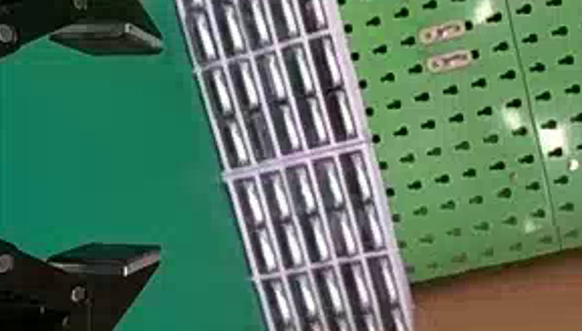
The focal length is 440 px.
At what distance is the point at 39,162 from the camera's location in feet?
1.36

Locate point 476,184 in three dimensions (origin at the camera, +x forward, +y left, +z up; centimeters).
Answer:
(74.1, -32.9, -3.5)

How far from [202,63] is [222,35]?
5.2 cm

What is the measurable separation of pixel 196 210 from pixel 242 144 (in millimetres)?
122

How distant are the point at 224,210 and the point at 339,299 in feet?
0.72

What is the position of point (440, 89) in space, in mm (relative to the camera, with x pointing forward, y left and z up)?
(731, -260, 132)

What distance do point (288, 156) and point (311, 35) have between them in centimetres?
17.9

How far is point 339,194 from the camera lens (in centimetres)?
63.9

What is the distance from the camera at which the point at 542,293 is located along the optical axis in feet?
2.21

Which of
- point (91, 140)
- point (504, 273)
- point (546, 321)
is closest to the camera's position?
point (91, 140)

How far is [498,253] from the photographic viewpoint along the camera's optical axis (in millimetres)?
749

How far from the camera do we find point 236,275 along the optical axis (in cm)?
66.5

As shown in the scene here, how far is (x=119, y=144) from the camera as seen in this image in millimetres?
506

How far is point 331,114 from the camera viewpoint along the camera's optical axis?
62.8 cm

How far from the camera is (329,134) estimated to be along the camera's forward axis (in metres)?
0.63

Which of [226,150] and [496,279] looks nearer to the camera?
[226,150]

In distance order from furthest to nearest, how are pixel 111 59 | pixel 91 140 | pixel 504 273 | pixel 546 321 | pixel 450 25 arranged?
pixel 504 273 → pixel 450 25 → pixel 546 321 → pixel 111 59 → pixel 91 140

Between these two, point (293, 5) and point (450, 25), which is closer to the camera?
point (293, 5)

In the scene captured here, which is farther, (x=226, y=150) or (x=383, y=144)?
(x=383, y=144)

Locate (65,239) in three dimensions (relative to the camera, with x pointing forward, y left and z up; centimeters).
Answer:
(42.3, 20.2, -6.6)

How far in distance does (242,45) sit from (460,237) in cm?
49.9

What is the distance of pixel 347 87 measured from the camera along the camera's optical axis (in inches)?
24.48

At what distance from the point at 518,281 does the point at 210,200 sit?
544 millimetres
